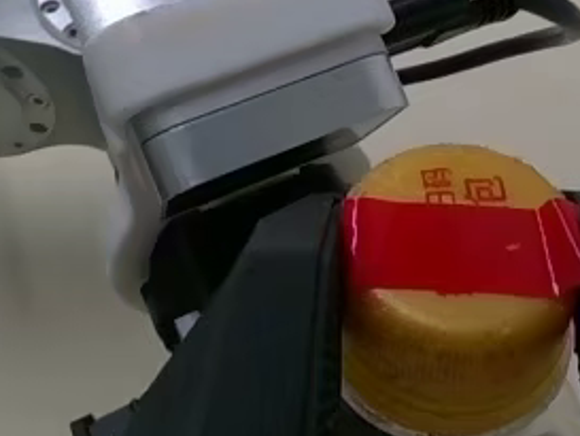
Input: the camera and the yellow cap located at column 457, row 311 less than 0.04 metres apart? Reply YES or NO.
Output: NO.
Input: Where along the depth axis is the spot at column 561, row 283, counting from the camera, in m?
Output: About 0.084 metres.
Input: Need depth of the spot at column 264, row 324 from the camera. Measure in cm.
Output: About 7.1 centimetres.
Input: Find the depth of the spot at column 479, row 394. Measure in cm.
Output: About 8.6 centimetres.
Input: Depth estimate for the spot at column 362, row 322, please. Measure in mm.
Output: About 86 millimetres.
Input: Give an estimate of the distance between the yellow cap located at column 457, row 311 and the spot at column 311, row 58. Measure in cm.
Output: About 6.5 centimetres.
